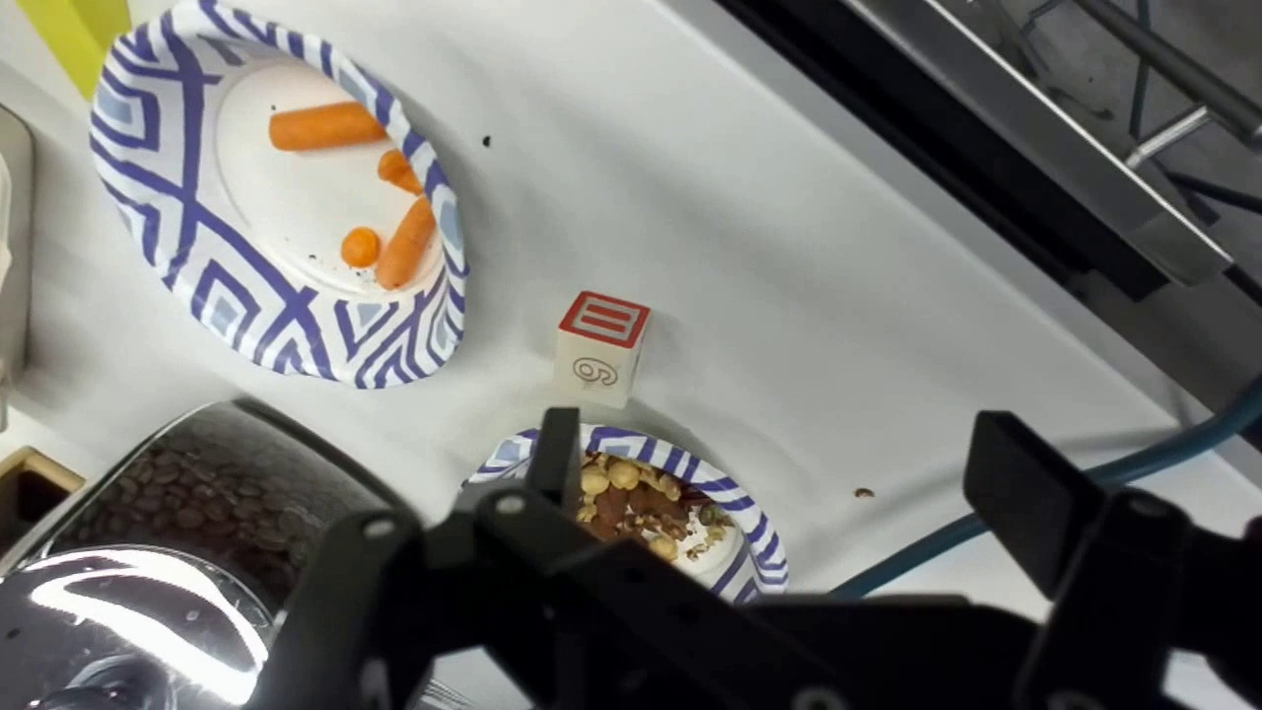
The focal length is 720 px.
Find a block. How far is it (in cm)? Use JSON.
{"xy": [599, 353], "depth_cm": 26.8}
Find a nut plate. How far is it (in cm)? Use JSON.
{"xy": [735, 508], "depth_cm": 28.6}
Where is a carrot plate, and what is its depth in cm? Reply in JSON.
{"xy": [286, 212], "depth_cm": 30.6}
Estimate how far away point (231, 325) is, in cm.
30.5
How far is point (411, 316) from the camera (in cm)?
30.4
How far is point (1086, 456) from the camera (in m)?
0.273
